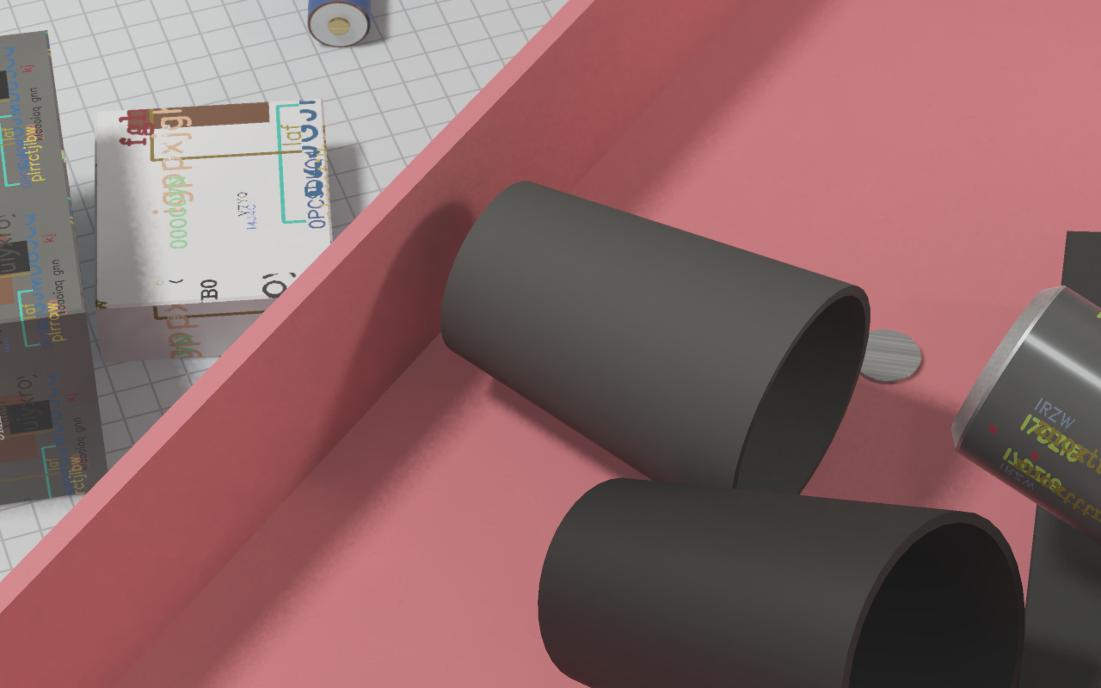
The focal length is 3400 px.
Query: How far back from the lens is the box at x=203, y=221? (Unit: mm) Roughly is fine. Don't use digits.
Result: One thousand forty-seven millimetres
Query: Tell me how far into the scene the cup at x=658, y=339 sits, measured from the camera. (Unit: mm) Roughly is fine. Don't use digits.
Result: Nine hundred fifty-one millimetres
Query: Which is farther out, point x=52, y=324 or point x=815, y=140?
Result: Point x=815, y=140
